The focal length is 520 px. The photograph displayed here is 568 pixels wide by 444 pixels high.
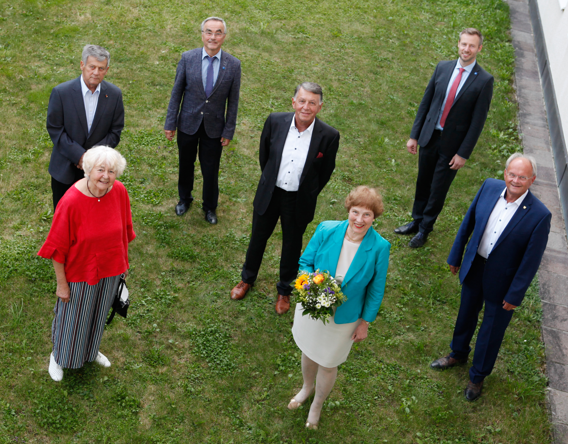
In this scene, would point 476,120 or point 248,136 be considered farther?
point 248,136

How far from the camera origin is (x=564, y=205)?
848 cm

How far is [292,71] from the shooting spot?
10.7m

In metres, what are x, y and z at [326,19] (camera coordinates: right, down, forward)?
(1.01, -4.84, 12.47)

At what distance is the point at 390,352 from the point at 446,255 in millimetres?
2053

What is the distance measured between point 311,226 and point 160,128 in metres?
3.26

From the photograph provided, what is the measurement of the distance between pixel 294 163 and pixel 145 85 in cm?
544

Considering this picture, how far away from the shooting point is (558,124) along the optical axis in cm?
975

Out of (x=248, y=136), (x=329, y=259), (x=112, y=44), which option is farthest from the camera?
(x=112, y=44)

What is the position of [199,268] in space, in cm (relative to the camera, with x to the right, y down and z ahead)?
(-104, 58, 645)

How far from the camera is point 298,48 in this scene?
11.4m

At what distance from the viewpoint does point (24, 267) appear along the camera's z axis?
5934 mm

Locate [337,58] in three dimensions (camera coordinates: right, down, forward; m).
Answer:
(1.16, -3.56, 11.34)

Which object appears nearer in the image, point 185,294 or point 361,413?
point 361,413

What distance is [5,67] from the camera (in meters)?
9.32

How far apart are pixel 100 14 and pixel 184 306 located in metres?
8.05

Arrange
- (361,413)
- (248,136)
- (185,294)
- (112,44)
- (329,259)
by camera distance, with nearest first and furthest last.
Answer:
(329,259) < (361,413) < (185,294) < (248,136) < (112,44)

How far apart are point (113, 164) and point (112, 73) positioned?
6.29m

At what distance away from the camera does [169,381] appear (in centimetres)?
511

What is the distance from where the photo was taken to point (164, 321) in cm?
573

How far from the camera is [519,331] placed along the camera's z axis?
245 inches

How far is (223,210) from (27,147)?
3.10 meters

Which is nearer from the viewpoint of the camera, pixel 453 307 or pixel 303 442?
pixel 303 442
